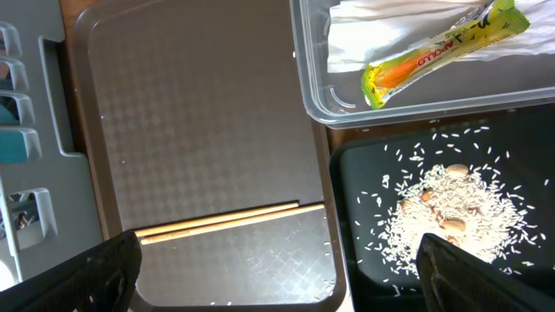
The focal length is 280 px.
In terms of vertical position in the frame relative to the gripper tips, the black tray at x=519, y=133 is further up.
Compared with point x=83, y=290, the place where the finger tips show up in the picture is higher.
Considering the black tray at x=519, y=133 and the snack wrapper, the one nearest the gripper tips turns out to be the snack wrapper.
